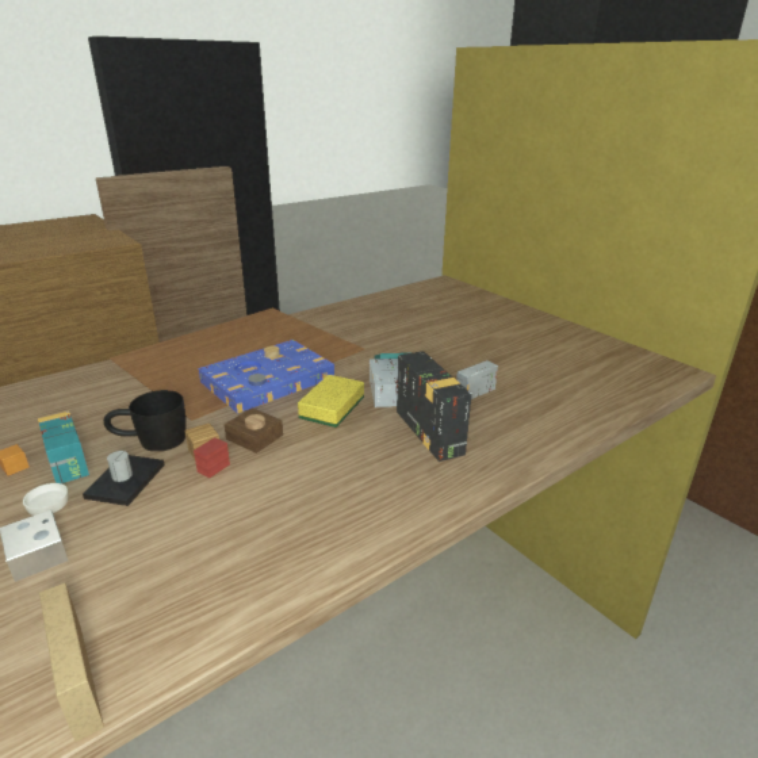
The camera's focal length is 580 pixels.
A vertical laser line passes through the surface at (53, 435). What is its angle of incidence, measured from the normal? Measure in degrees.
0

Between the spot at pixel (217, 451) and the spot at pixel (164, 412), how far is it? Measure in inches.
6.1

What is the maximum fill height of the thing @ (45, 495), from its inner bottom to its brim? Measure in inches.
0.4

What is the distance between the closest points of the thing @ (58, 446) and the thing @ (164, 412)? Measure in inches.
1.4

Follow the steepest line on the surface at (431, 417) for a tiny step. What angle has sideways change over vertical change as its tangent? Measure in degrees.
0

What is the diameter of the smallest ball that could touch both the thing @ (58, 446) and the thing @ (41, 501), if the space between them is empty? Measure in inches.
0.5

